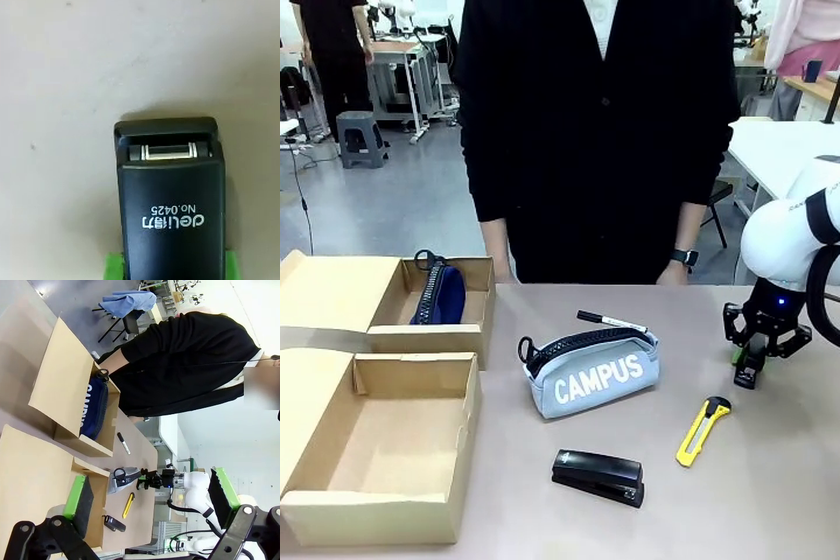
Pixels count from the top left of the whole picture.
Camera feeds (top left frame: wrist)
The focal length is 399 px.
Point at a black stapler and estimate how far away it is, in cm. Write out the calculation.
Position in the image: (171, 261)
Endpoints: (124, 272), (226, 265)
Span in the image = √((226 - 124)² + (272 - 265)²) = 102 px
Actual span ≈ 2.8 cm
Depth = focal length · actual span / span in the image = 399 · 2.8 / 102 = 11.0 cm
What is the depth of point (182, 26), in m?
0.11
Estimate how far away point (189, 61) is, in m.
0.12
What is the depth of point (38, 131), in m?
0.14
